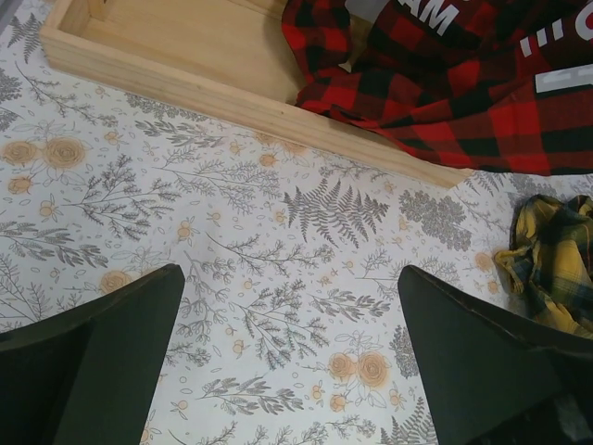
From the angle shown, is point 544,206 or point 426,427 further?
point 544,206

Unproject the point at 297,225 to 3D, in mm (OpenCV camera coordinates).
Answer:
(-1, -2, 458)

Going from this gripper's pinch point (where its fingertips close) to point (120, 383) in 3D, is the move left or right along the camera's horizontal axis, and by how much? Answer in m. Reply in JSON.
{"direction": "left", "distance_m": 0.046}

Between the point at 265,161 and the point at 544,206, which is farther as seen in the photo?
the point at 544,206

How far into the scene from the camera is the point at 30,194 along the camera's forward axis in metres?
0.369

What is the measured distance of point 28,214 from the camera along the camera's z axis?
1.188ft

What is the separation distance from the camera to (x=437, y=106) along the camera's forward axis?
13.68 inches

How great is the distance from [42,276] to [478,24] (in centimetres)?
52.8

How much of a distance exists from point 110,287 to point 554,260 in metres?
0.585

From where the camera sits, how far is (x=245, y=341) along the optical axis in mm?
387

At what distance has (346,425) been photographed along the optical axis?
1.279 feet

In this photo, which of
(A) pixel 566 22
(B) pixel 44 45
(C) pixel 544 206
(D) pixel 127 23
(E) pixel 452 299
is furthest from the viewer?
(C) pixel 544 206

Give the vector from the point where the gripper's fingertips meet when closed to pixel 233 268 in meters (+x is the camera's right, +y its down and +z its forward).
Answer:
(-0.071, 0.028, 0.262)

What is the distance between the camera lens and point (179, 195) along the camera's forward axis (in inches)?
16.58

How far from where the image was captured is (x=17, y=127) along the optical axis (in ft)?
1.273

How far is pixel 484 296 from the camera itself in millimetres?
516

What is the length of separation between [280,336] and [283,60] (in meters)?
0.401

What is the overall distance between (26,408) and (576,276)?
2.038ft

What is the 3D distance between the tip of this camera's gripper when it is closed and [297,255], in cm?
29.5

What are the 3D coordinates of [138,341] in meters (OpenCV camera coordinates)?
(-0.049, 0.035, 0.110)

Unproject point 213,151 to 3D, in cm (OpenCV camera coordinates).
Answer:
(-10.8, -9.6, 45.7)

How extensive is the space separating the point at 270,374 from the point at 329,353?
7.3 cm

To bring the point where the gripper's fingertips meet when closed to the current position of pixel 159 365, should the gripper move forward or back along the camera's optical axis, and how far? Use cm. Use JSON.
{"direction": "back", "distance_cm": 2.1}

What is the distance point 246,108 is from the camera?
45.0 cm

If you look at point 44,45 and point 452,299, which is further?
point 44,45

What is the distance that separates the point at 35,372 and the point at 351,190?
463 mm

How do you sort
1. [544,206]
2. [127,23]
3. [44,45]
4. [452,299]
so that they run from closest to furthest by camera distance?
1. [452,299]
2. [44,45]
3. [127,23]
4. [544,206]
